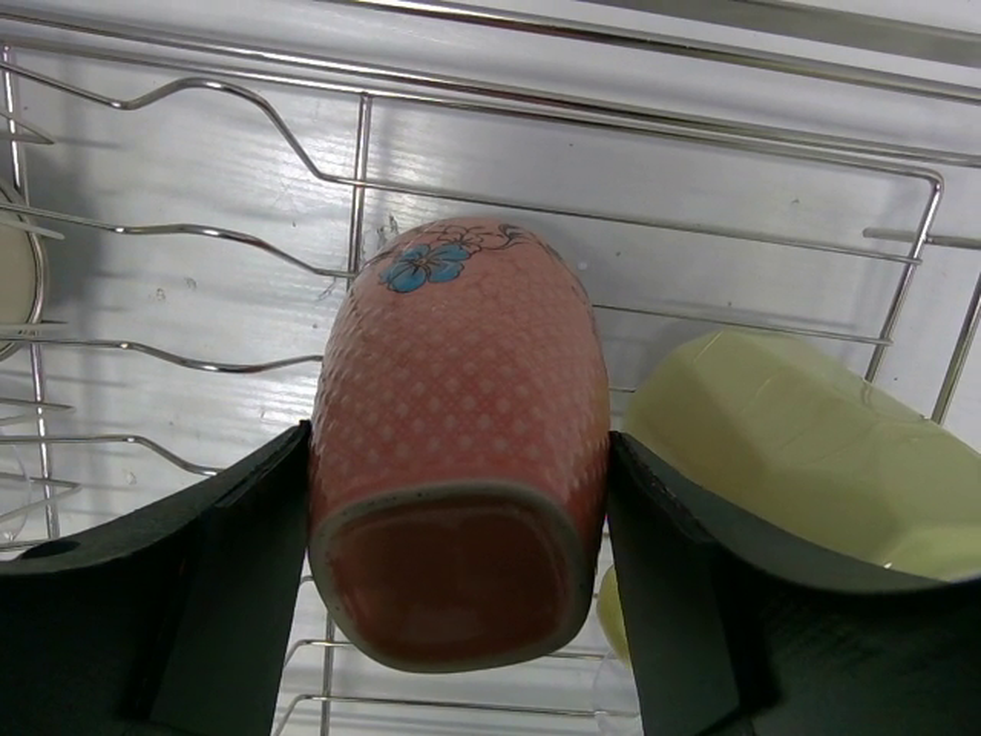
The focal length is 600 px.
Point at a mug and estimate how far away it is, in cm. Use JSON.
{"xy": [462, 413], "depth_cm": 11.2}
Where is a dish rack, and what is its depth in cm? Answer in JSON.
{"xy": [278, 164], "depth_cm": 21.5}
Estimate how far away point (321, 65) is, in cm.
20.5
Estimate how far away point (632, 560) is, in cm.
11.7
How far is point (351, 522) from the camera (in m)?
0.11
